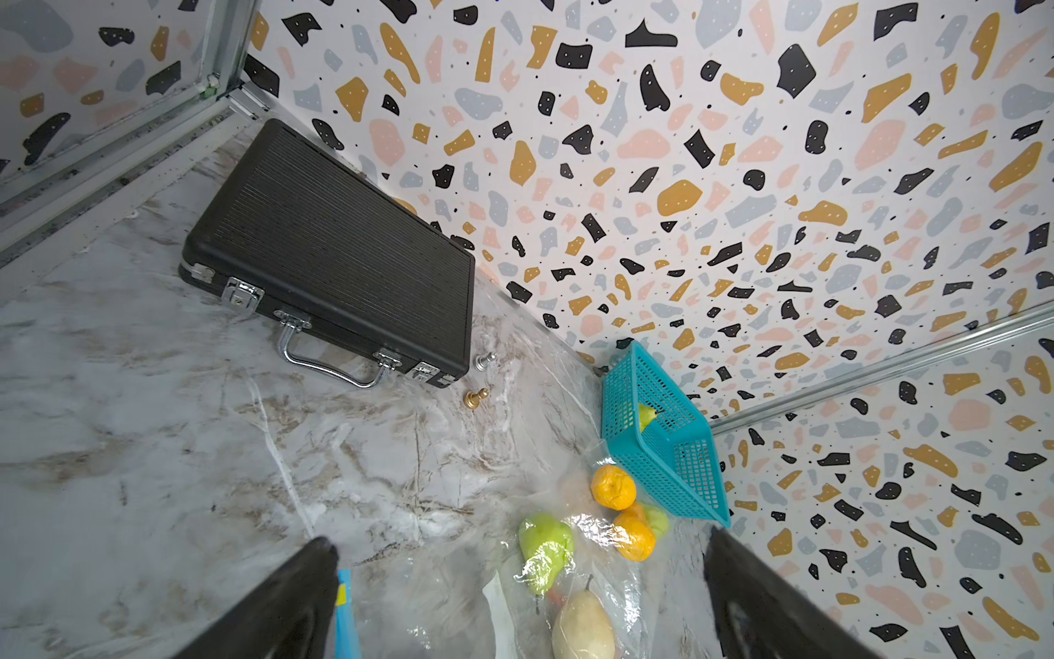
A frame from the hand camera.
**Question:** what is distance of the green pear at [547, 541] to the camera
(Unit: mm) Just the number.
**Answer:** 462

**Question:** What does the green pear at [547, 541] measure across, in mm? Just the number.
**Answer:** 67

